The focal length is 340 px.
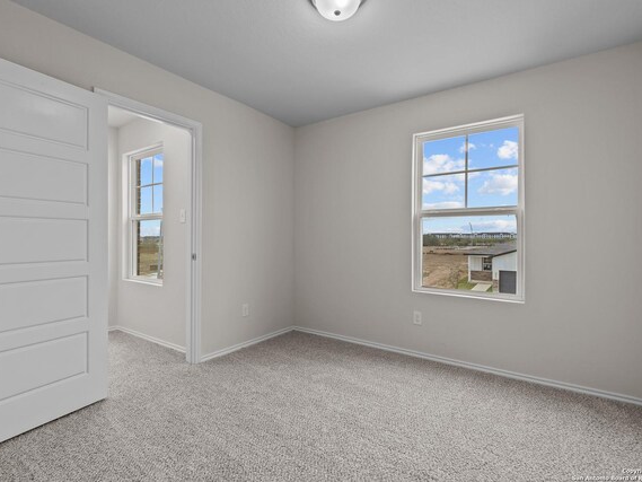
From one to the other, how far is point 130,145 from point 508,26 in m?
3.84

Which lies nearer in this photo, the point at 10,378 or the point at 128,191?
the point at 10,378

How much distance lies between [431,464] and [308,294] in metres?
2.48

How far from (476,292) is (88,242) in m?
3.04

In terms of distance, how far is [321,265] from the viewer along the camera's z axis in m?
3.96

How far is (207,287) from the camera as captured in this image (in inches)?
123

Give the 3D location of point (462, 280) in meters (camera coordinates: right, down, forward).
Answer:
(1.27, 0.36, 3.15)

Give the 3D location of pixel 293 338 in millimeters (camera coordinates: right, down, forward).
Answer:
(-311, 1093, 3851)

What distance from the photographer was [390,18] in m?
2.11

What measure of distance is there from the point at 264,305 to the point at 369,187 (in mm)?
1713

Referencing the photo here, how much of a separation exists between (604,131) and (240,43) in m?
2.61

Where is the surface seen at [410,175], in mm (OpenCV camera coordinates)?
(852, -630, 3332)

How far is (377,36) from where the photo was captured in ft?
7.55

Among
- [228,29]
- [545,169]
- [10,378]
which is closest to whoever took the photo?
[10,378]

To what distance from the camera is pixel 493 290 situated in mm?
2991

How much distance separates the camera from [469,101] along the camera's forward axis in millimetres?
3011

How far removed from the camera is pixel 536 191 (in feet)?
8.93

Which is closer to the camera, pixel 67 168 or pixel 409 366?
pixel 67 168

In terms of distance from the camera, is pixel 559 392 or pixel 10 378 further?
pixel 559 392

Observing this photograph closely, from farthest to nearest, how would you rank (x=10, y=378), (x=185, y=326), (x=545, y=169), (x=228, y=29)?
(x=185, y=326) > (x=545, y=169) > (x=228, y=29) > (x=10, y=378)

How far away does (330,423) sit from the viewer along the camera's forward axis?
2.09m

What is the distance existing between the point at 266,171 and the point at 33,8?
2.21m

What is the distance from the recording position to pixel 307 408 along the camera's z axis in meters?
2.28
